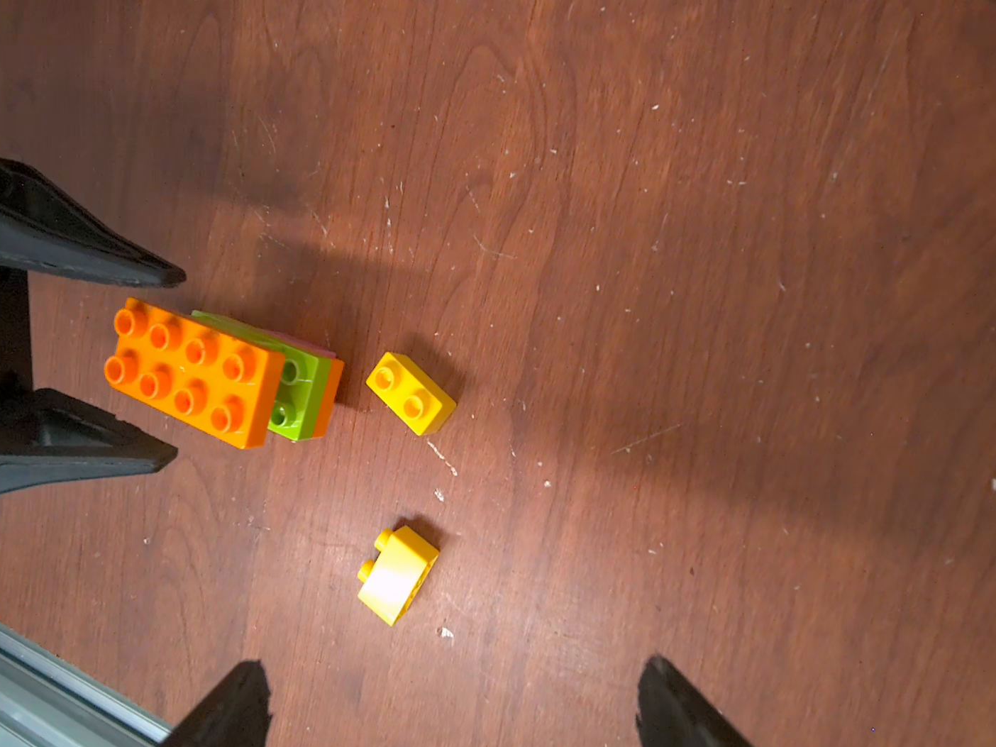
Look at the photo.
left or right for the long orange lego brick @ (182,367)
Left.
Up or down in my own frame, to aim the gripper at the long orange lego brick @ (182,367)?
Up.
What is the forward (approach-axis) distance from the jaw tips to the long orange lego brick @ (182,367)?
9.4 centimeters.
